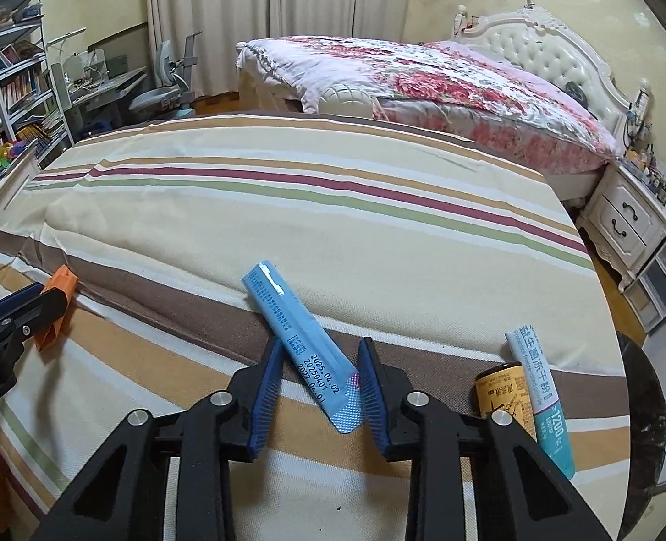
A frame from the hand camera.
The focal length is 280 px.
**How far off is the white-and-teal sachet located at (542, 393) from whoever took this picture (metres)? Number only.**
0.100

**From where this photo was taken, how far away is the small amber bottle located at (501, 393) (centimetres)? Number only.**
9.3

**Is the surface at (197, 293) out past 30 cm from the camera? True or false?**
False.

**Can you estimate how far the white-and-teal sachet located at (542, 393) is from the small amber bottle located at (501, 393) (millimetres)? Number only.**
35

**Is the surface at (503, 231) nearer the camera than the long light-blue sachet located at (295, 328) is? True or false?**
False.

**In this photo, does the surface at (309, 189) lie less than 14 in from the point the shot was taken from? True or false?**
True.

